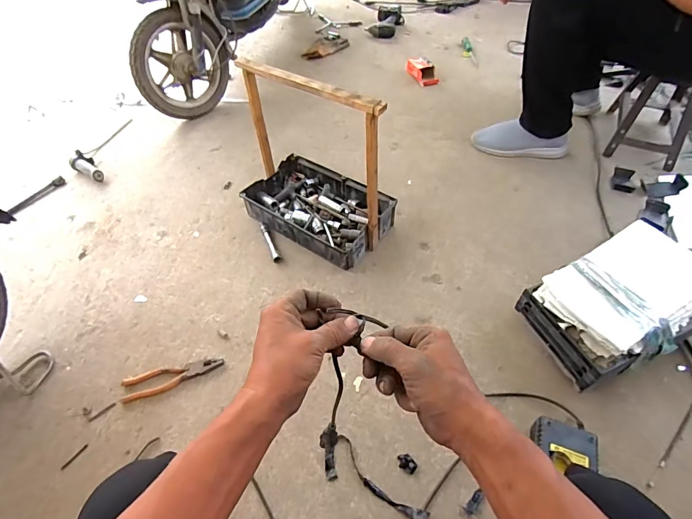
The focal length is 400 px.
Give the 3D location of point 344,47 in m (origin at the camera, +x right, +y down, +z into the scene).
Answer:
(-0.007, -0.859, 1.603)

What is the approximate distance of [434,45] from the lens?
5.125ft

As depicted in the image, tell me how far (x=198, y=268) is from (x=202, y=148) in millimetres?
467

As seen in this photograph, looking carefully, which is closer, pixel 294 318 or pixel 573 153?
pixel 294 318

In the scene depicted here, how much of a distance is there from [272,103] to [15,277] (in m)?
0.906

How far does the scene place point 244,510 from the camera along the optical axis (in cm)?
62.4

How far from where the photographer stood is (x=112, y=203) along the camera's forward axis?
1.085 meters

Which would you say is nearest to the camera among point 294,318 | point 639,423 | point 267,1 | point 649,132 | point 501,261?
point 294,318

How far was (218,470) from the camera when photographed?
0.305 meters

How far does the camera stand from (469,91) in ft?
4.446

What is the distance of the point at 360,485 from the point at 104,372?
0.527 metres

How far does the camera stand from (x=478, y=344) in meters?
0.794

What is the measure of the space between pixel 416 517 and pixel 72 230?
1.020 meters

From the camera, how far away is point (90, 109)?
4.481 feet

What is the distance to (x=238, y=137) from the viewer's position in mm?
1245

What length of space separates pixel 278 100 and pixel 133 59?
455 millimetres

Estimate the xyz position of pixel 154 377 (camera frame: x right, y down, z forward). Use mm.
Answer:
(-364, 224, 754)

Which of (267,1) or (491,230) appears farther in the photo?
(267,1)

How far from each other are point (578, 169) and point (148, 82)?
1261 millimetres

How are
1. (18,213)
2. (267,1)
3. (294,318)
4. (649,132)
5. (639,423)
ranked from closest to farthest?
(294,318) < (639,423) < (18,213) < (649,132) < (267,1)

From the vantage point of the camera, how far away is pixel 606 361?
657 millimetres

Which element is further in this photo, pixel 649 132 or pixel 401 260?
pixel 649 132

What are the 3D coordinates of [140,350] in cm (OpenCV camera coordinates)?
(-41.2, 18.2, 79.4)
